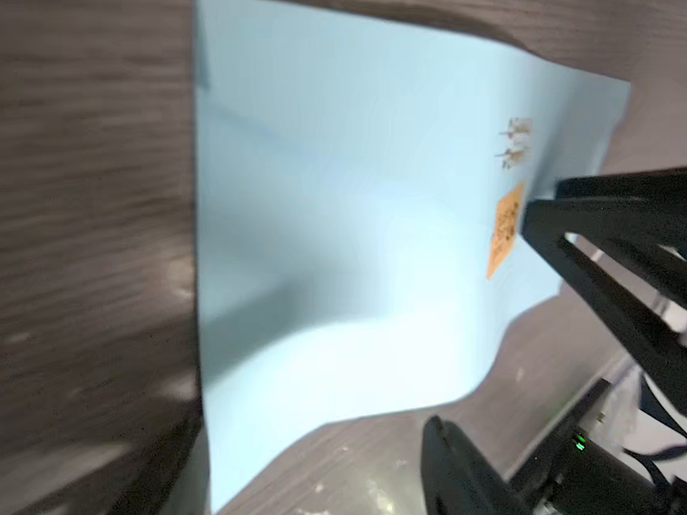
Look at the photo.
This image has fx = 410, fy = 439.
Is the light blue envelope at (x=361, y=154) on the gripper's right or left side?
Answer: right
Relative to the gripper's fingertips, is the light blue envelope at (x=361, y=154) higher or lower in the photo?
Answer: higher
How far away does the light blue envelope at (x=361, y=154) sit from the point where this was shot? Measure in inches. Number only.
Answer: 3.8
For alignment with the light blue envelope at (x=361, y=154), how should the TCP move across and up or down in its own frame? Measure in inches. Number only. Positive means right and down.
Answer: 0.5, -2.3
